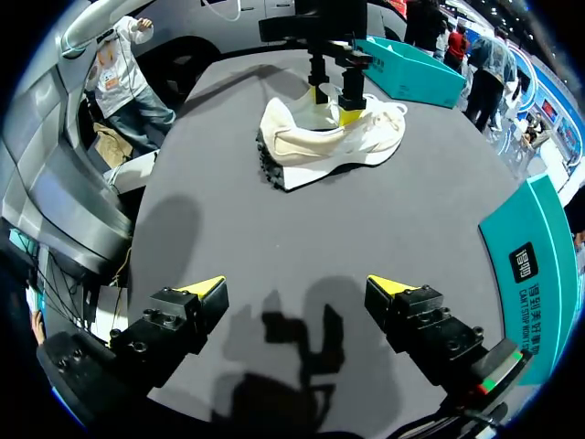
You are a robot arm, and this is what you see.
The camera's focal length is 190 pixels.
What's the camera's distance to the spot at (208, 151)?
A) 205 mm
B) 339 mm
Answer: B
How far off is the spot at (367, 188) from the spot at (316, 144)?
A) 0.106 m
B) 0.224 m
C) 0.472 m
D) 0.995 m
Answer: A
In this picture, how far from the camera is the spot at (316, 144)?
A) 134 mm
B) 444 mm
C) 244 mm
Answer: C
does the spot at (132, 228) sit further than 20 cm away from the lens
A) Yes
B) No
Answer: A
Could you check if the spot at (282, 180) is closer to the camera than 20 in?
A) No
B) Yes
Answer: B
